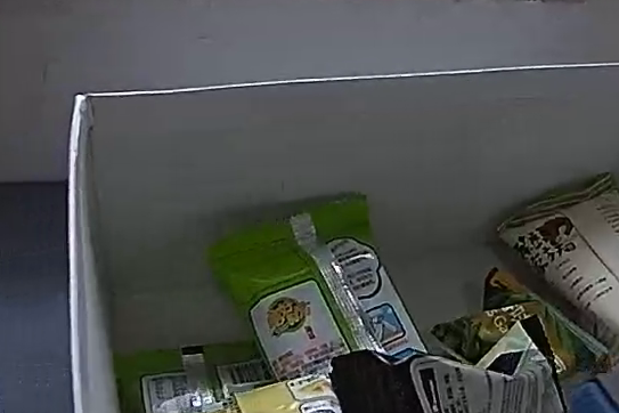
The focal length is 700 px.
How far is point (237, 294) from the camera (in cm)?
29.5
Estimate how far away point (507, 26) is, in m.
0.390
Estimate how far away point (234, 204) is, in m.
0.318
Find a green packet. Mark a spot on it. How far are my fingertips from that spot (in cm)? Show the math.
Where the fingertips would meet: pixel (283, 360), depth: about 13.1 cm
Green packet: pixel (311, 285), depth: about 29.6 cm
Forward = object depth - fingertip depth = 29.6 - 13.1 = 16.5 cm
Right of the fingertips: about 1.2 cm
Down from the fingertips: about 1.1 cm
Straight-line distance = sqrt(forward^2 + right^2 + down^2) = sqrt(16.5^2 + 1.2^2 + 1.1^2) = 16.6 cm
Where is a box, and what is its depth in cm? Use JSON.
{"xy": [445, 152], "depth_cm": 32.7}
